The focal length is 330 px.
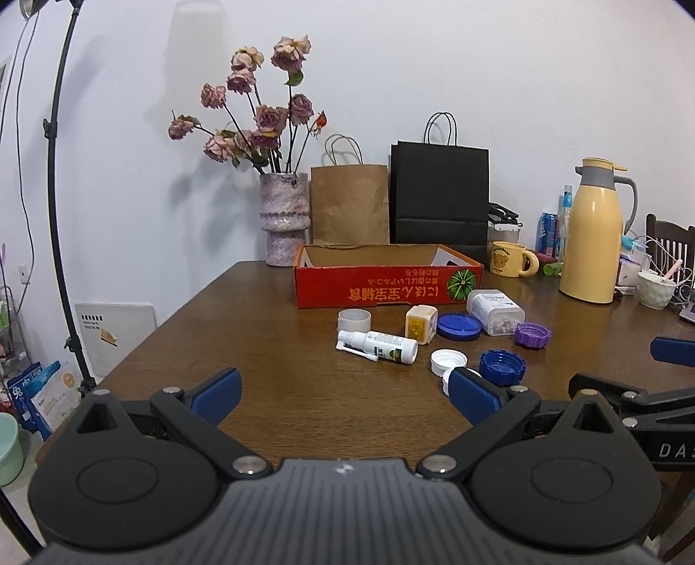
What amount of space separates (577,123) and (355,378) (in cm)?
113.1

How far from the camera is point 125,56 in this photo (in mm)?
704

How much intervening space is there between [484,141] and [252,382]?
2.968 ft

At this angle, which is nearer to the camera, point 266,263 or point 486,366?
point 486,366

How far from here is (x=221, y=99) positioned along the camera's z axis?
0.643 m

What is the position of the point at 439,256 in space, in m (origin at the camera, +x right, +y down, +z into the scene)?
(0.219, -0.079, 0.733)

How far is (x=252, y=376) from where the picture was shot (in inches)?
13.28

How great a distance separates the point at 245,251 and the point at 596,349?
0.897 meters

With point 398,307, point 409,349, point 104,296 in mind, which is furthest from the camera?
point 104,296

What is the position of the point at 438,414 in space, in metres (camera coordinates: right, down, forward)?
(0.086, 0.115, 0.275)

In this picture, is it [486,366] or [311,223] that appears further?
[311,223]

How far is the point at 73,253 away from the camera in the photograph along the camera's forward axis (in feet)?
2.981

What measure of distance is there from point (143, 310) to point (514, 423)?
3.840 ft

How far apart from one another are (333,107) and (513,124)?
21.86 inches

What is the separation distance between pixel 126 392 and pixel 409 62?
3.295ft

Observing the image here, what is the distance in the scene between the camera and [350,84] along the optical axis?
0.786 meters

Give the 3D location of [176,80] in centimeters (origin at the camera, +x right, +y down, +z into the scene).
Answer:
(-53.3, -65.7, 75.7)

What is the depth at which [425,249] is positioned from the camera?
2.477 feet

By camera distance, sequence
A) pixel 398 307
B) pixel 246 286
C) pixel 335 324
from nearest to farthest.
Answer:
pixel 335 324 → pixel 398 307 → pixel 246 286

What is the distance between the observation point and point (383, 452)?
233mm

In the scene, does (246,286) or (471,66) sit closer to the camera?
(246,286)

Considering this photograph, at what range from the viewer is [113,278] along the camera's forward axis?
94.4 cm

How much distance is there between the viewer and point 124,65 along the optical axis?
0.715 meters
